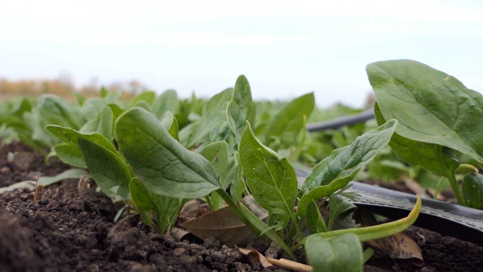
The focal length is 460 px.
Query: Determine the additional camera distance of the dry brown leaf at (225, 225) over the large green leaf at (163, 158). Report lengths in centimeters. A rough figure will do. Digits only.
Result: 7
Query: Report the depth value at the spot at (393, 85). Report lengths in centimeters. A rough figure will do. Digits only.
Result: 40
Query: The spot at (242, 231) is how far from the camera? Report lengths in centimeters. A rough figure will do. Digits only.
Result: 38
Query: Say the depth of the green stem at (238, 211). Report lengths in centimeters. A rough figure will do. Digits only.
Result: 35
Query: Estimate, in the real 3D scene, the distance from the large green leaf at (163, 158) to the green stem at (238, 211). Report lengths in centimeters. A rough figure will do. Digits only.
Result: 8
